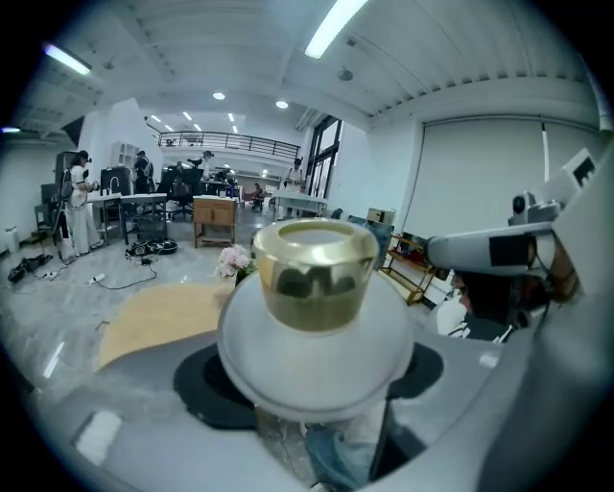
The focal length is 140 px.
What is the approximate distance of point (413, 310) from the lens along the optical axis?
1.322 m

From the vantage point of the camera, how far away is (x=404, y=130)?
1559mm

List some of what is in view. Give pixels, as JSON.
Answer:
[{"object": "small container", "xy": [317, 279]}]

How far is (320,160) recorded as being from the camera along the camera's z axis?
4.501 meters

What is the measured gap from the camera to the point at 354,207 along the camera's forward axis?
2743 mm

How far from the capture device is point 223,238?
6.791 ft

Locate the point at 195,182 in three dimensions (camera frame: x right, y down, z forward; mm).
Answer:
(-2210, -1285, 2204)

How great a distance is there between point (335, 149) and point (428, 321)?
4471 mm

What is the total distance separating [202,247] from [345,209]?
2743 mm

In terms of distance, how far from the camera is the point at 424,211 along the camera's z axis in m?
1.612

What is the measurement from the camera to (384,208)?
2076 mm

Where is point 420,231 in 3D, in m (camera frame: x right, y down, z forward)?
(1.490, -0.244, 1.683)

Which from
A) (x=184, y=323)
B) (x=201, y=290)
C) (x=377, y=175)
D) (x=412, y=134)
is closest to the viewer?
(x=184, y=323)

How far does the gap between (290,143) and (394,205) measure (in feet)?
17.837

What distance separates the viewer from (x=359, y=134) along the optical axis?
8.113ft

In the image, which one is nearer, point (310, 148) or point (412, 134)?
point (412, 134)

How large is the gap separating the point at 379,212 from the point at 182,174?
11.992ft

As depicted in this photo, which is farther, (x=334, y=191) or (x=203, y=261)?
(x=334, y=191)
